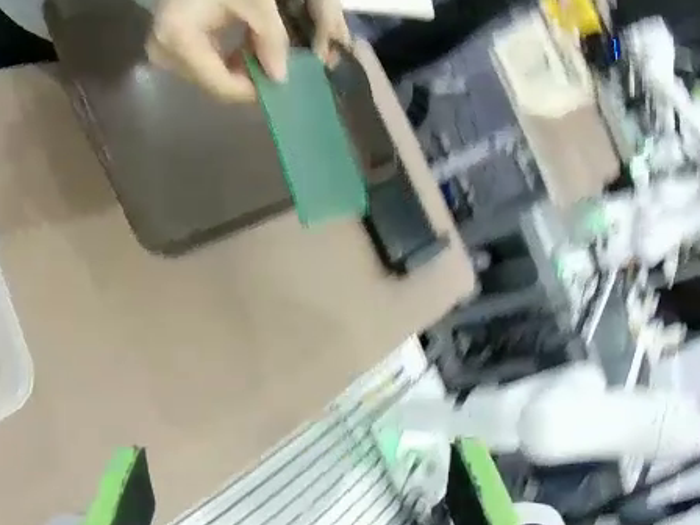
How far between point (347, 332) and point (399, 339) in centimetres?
13.3

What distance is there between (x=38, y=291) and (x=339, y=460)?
0.64 m

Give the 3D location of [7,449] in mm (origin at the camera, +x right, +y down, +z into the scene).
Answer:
(-353, 194, 486)

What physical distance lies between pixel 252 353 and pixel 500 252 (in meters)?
2.08

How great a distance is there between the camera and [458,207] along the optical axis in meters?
3.11

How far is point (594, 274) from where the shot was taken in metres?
2.02

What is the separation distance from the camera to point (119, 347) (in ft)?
2.03

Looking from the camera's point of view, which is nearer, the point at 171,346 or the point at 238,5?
the point at 238,5

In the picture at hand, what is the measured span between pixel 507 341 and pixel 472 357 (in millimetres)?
261

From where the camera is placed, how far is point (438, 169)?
2170 millimetres

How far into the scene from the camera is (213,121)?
56.0cm

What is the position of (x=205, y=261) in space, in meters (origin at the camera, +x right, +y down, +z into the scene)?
(-0.196, -0.002, 0.747)

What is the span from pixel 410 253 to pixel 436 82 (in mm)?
2621

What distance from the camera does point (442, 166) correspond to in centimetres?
216.6

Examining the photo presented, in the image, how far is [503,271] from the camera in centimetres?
263.4

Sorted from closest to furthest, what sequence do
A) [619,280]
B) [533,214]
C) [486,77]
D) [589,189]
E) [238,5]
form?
1. [238,5]
2. [533,214]
3. [589,189]
4. [619,280]
5. [486,77]

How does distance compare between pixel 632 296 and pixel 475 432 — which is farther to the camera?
pixel 632 296

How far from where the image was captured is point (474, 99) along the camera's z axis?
3.73 m

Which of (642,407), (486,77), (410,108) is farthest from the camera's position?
(486,77)

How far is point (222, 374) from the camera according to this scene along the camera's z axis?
2.348ft

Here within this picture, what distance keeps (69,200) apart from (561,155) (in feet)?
5.93

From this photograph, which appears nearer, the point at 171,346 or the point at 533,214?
the point at 171,346

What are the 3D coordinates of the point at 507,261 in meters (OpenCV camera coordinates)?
(0.758, -0.006, 2.650)
